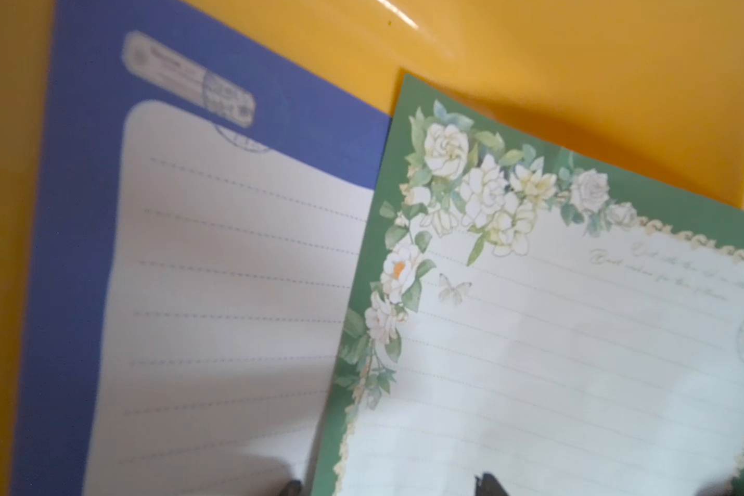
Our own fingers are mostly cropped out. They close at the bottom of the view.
find the forward offset of the box at (522, 42) from the fingertips along the gripper's axis
Measure in cm. No need to be exact.
=> 6 centimeters
How far are the pincers' tips from the blue-bordered sheet at (79, 242)? Measure in cm. No need to be exact.
=> 9 centimeters
what's the in-plane offset to the box at (522, 42) from the tool tip's line
Measure in cm. No need to be exact.
=> right 4 centimeters, then up 10 centimeters
